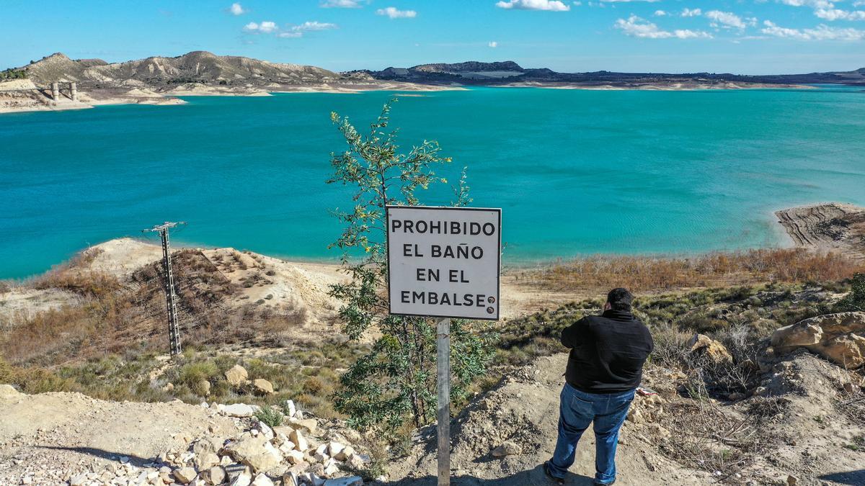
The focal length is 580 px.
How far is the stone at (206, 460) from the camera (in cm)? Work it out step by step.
Endpoints: (194, 465), (218, 456)
True size ≈ 21.6 cm
Size in the image = √((218 − 194)² + (465 − 456)²) = 26 px
Distance from the camera = focal length × true size / size in the image = 580 × 21.6 / 26 = 481.8 cm
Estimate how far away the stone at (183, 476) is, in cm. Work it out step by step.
Endpoints: (173, 475), (197, 475)
True size ≈ 20.0 cm
Size in the image = 197 − 173 = 24 px
Distance from the camera = focal length × true size / size in the image = 580 × 20.0 / 24 = 483.3 cm
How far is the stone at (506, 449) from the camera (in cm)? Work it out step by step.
Endpoints: (490, 452), (521, 447)
True size ≈ 27.1 cm
Size in the image = √((521 − 490)² + (452 − 447)²) = 31 px
Distance from the camera = focal length × true size / size in the image = 580 × 27.1 / 31 = 507.0 cm
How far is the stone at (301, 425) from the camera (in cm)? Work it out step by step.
Endpoints: (288, 419), (317, 427)
True size ≈ 33.4 cm
Size in the image = √((317 − 288)² + (427 − 419)²) = 30 px
Distance from the camera = focal length × true size / size in the image = 580 × 33.4 / 30 = 645.7 cm
